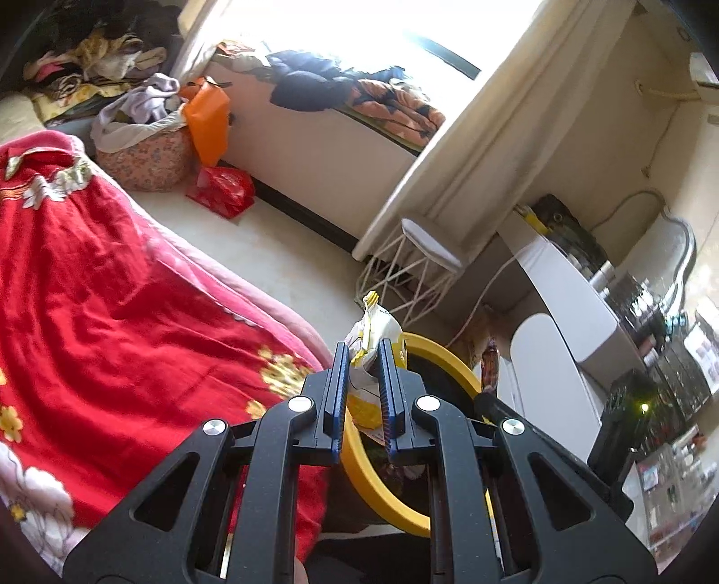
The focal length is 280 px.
<question>In this picture, how far from the camera is the crumpled yellow-and-white snack bag @ 373,333?</question>
<answer>13.1 centimetres</answer>
<question>In this picture, how far from the camera is point 546,269?</question>
<answer>72.8 centimetres</answer>
<question>In this picture, how far from the camera is point 339,316?</question>
<answer>112.2 centimetres</answer>
<question>In this picture, how far from the camera is point 494,463?</question>
<answer>6.1 centimetres</answer>
<question>In this picture, how far from the camera is point 169,376?</question>
<answer>17.7 centimetres</answer>
<question>In this picture, how far from the camera is point 457,362?</question>
<answer>38.2 centimetres</answer>
